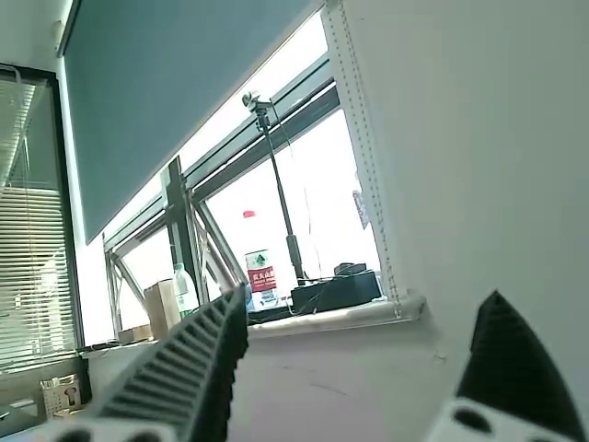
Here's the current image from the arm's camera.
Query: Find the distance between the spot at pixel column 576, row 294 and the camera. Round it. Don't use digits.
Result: Forty-seven centimetres
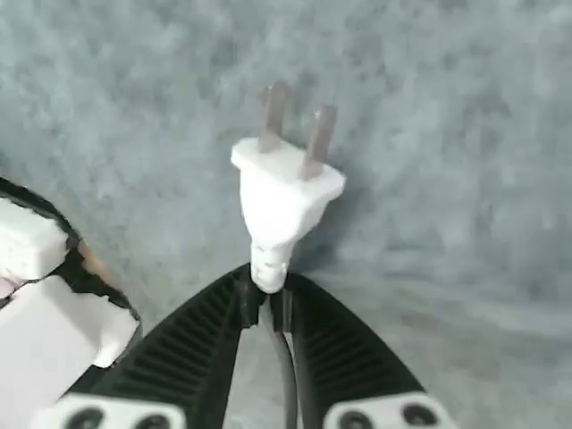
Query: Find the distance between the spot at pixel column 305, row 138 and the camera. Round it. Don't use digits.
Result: Nine centimetres
